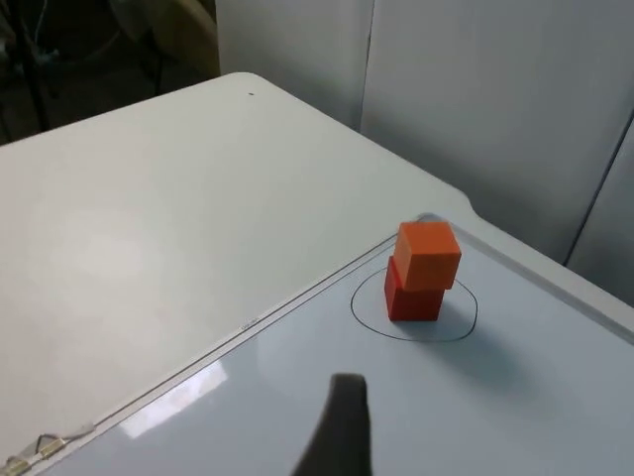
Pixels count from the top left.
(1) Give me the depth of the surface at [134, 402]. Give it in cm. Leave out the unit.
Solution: 54.4
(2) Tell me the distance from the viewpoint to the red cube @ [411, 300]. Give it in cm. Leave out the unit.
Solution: 61.1
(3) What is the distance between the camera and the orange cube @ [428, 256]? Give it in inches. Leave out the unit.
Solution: 22.3
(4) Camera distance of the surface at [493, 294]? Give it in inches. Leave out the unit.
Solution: 26.5
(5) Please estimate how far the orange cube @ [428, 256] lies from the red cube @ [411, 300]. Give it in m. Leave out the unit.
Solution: 0.065
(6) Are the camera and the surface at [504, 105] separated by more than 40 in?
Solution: no
